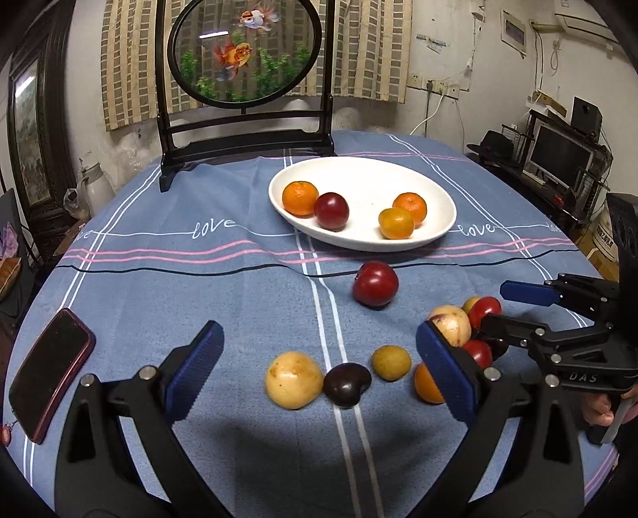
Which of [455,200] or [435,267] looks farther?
[455,200]

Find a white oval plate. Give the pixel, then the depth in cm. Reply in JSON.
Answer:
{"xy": [439, 191], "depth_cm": 33.0}

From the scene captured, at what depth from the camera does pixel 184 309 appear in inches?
7.54

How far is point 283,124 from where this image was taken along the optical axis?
40.07 inches

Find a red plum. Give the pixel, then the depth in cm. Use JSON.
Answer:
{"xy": [375, 284], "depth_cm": 19.2}

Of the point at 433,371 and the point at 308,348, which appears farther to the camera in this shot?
the point at 308,348

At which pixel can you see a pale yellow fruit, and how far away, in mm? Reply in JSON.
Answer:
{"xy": [294, 380], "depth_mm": 127}

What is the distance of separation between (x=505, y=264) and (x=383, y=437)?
0.837 feet

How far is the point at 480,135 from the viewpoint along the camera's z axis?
1129 millimetres

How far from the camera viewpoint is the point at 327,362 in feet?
0.549

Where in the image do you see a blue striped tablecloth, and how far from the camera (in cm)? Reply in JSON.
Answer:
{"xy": [198, 287], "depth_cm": 21.3}

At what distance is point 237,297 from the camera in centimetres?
20.9

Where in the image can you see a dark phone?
[50, 370]

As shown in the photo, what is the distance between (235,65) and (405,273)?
1.517 ft

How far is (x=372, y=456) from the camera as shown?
11.0 cm

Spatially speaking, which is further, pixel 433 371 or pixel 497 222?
pixel 497 222

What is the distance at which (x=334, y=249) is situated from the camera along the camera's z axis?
26.3cm

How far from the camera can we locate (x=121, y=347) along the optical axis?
15.2 cm

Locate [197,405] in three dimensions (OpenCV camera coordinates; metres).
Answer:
(-0.084, 0.105, 0.129)

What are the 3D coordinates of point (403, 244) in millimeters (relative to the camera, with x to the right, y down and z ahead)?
(80, -8, 224)

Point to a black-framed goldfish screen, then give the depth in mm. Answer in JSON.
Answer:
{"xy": [245, 52], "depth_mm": 331}

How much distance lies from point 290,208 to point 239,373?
19.3 cm

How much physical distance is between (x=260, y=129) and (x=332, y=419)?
1144 millimetres
